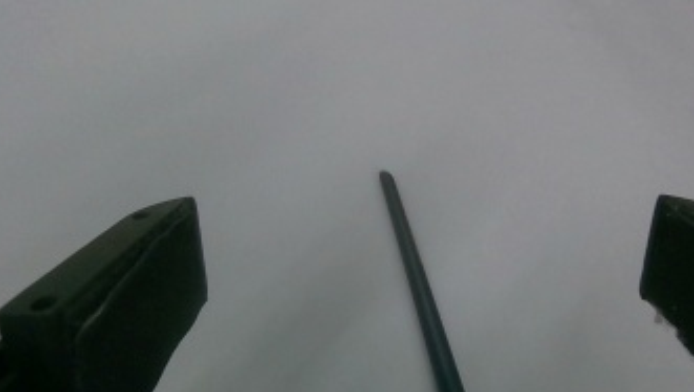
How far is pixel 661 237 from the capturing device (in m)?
0.07

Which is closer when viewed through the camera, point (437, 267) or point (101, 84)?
point (437, 267)

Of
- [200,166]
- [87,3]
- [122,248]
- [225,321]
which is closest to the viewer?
[122,248]

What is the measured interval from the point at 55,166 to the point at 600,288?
8.20 inches

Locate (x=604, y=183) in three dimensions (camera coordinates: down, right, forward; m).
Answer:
(-0.005, 0.110, 0.185)

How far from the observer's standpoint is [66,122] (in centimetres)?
18.2

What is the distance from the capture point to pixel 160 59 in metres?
0.20

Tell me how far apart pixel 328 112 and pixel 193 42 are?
0.07m

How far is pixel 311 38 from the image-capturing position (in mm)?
208

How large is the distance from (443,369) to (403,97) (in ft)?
0.37

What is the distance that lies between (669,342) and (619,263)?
0.03 metres

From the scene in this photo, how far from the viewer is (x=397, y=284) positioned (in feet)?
0.54

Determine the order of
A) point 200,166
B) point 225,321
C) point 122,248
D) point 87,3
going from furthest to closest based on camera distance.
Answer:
point 87,3 → point 200,166 → point 225,321 → point 122,248

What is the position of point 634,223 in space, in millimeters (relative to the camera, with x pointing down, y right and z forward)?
(11, 118, 178)

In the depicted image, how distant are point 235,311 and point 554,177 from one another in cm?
13.6

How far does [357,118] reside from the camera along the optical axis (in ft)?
0.63

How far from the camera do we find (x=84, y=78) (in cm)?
19.1

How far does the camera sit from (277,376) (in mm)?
148

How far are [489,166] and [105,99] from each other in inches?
6.23

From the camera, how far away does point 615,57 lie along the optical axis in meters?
0.22

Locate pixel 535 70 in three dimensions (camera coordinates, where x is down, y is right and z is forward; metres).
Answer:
(-0.060, 0.090, 0.209)

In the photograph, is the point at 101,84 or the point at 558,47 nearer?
the point at 101,84

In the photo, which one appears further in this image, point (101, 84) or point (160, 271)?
point (101, 84)
